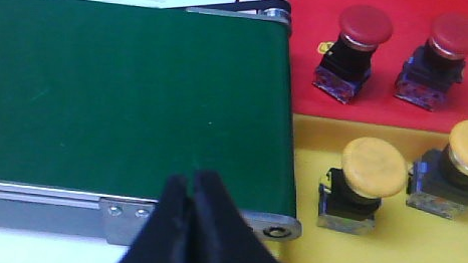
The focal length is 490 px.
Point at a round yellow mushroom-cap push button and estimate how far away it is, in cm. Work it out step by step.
Pixel: (375, 169)
Edges: (342, 167), (406, 167)
Size in pixels = 406 - 342 = 64 px
Actual size ≈ 3.7 cm
Depth = focal length * actual size / size in pixels = 490 * 3.7 / 64 = 28.3 cm
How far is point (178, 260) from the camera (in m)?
0.078
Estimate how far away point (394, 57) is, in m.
0.444
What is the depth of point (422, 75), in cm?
38.7
